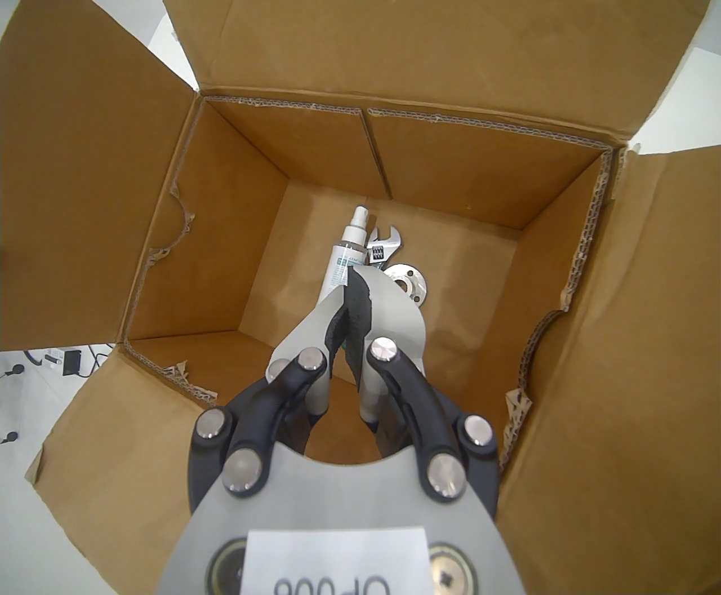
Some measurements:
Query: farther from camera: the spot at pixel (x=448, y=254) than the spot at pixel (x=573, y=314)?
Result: yes
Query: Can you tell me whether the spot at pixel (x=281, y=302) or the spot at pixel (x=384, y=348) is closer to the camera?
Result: the spot at pixel (x=384, y=348)
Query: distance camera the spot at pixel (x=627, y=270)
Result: approx. 11.4 cm
